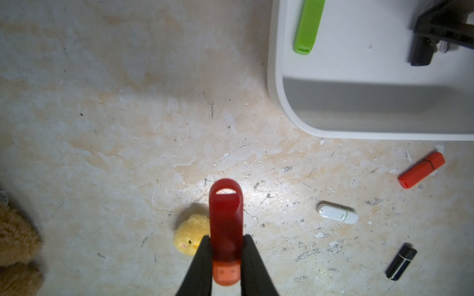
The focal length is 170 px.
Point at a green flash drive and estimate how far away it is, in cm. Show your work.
Position in the image: (311, 11)
Endpoints: (299, 23), (318, 28)
Apparent span = √((318 - 299)² + (28 - 23)²) = 20 px
Actual span ≈ 1.9 cm
Distance = focal length × actual span / apparent span = 170 × 1.9 / 20 = 16.1 cm
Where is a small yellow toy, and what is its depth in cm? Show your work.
Position in the image: (195, 227)
Endpoints: (179, 250), (204, 215)
Apparent span = √((204 - 179)² + (250 - 215)²) = 43 px
Actual span ≈ 5.0 cm
Distance = focal length × actual span / apparent span = 170 × 5.0 / 43 = 19.8 cm
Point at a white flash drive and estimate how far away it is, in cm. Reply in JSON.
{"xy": [331, 212], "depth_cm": 22.2}
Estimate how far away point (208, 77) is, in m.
0.183
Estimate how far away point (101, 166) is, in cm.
20.0
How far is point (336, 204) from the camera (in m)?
0.229
